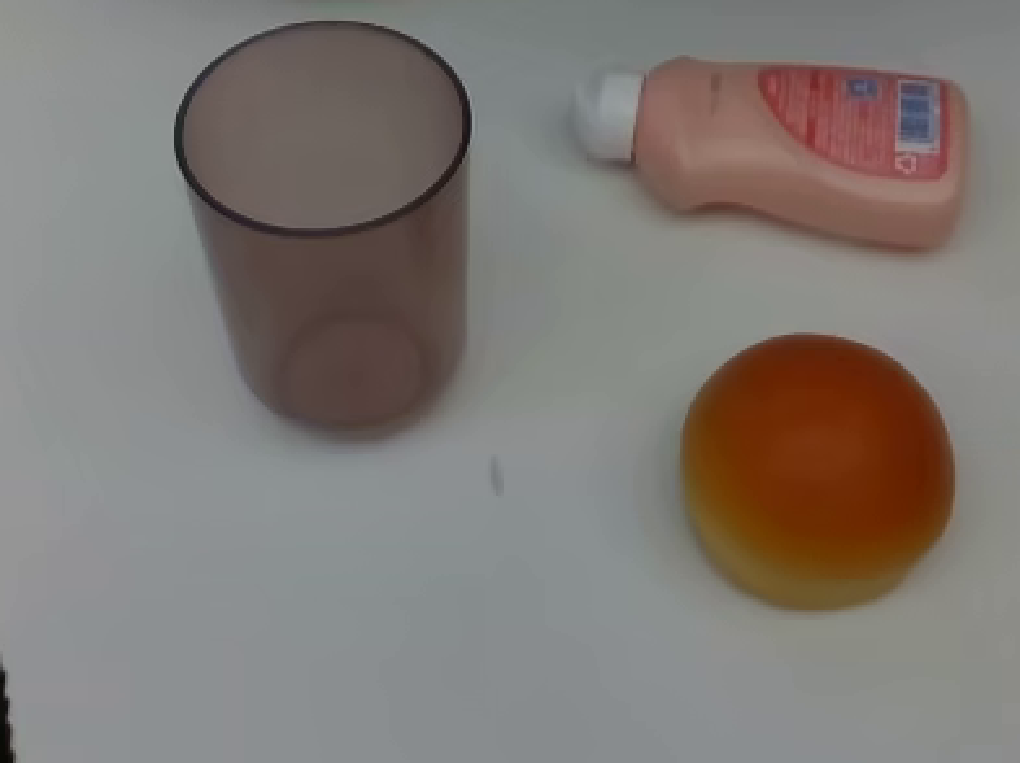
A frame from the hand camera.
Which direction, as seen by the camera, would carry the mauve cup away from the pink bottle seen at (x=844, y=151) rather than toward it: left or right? left
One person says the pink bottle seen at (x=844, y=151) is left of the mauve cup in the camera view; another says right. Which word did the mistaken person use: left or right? left
